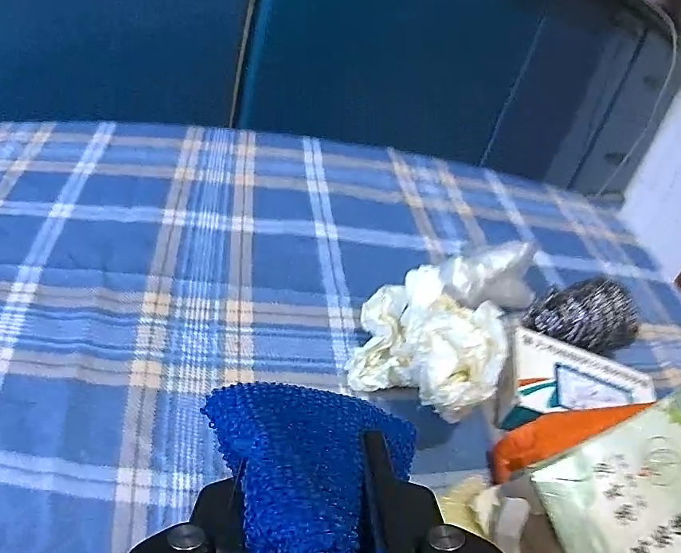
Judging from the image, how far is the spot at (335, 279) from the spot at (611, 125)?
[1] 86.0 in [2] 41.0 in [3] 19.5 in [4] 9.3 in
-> 2
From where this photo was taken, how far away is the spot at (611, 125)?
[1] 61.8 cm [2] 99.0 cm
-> 2
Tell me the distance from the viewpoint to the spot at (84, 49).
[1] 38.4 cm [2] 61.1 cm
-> 1
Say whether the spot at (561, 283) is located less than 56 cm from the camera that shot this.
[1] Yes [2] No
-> 1
